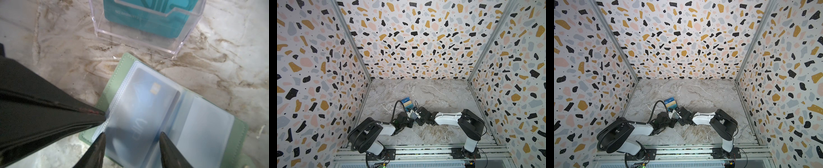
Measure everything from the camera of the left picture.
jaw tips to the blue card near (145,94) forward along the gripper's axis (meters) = 0.025
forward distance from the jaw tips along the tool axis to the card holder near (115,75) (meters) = 0.038
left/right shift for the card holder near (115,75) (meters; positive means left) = 0.018
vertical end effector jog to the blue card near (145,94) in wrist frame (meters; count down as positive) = -0.030
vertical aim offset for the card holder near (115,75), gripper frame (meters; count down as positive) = -0.046
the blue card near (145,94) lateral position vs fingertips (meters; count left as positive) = -0.015
